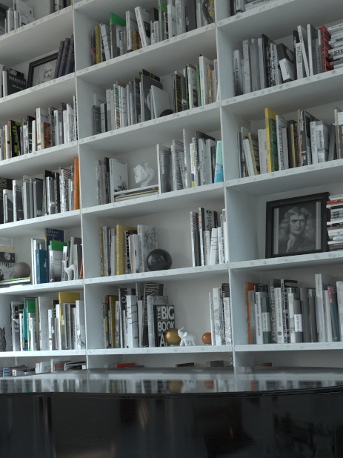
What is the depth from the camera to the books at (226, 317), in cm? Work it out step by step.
Edges: (225, 283), (228, 344)
Actual span parallel to the image plane ~ 29.6 cm
Apparent span = sqrt((228 - 225)**2 + (344 - 283)**2) = 61 px
Focal length ~ 660 px
Distance from the camera = focal length * actual span / apparent span = 660 * 29.6 / 61 = 320.3 cm
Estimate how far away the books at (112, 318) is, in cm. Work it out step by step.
Edges: (111, 295), (112, 348)
Actual span parallel to the image plane ~ 28.6 cm
Apparent span = sqrt((112 - 111)**2 + (348 - 295)**2) = 53 px
Distance from the camera = focal length * actual span / apparent span = 660 * 28.6 / 53 = 356.2 cm
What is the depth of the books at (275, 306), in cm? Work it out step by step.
Edges: (275, 278), (275, 343)
Actual span parallel to the image plane ~ 29.4 cm
Apparent span = 343 - 278 = 65 px
Distance from the camera = focal length * actual span / apparent span = 660 * 29.4 / 65 = 298.5 cm
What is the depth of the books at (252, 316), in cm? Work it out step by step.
Edges: (252, 282), (248, 343)
Actual span parallel to the image plane ~ 28.9 cm
Apparent span = sqrt((252 - 248)**2 + (343 - 282)**2) = 61 px
Distance from the camera = focal length * actual span / apparent span = 660 * 28.9 / 61 = 312.7 cm
